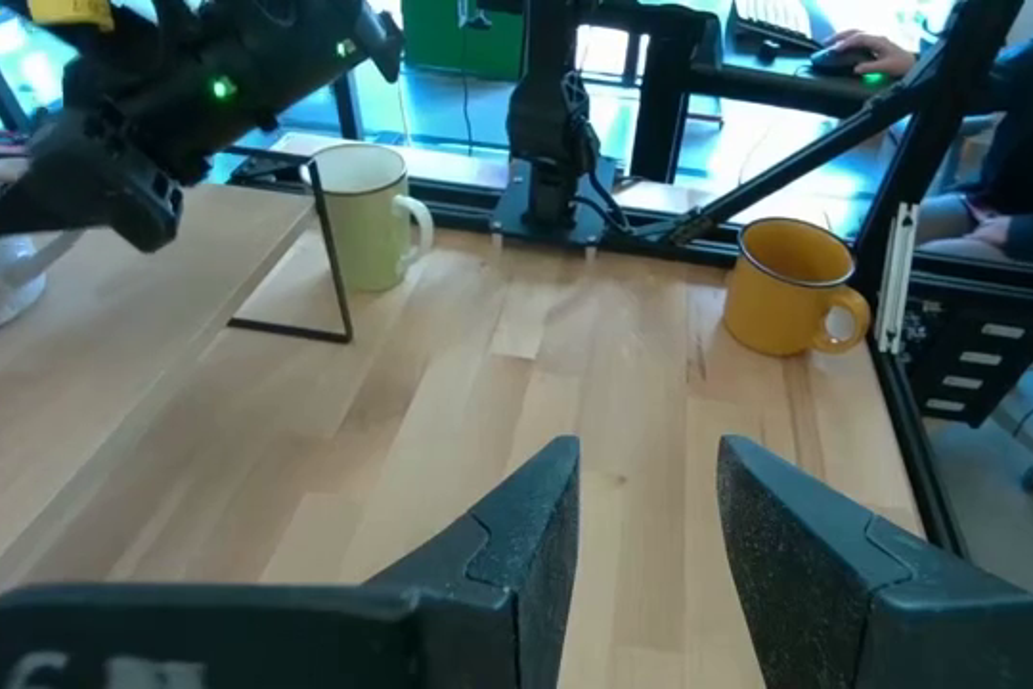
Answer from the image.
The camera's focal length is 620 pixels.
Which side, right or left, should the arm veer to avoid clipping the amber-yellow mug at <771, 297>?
left
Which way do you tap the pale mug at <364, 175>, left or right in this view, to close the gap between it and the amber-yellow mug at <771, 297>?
right
